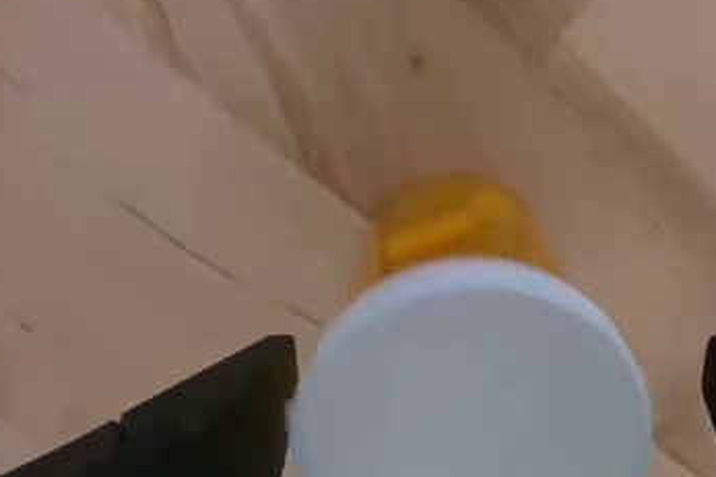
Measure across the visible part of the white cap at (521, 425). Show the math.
True size ≈ 4.3 cm
Opposite edges: (289, 425), (651, 425)
Apparent size = 651 − 289 = 362 px
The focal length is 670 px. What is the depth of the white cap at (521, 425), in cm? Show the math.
Depth = focal length × true size / apparent size = 670 × 4.3 / 362 = 8.0 cm
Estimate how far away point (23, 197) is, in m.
0.135
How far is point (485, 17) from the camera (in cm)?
12.6
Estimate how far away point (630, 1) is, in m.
0.125
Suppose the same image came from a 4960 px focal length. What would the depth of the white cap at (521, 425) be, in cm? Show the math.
Depth = focal length × true size / apparent size = 4960 × 4.3 / 362 = 58.9 cm
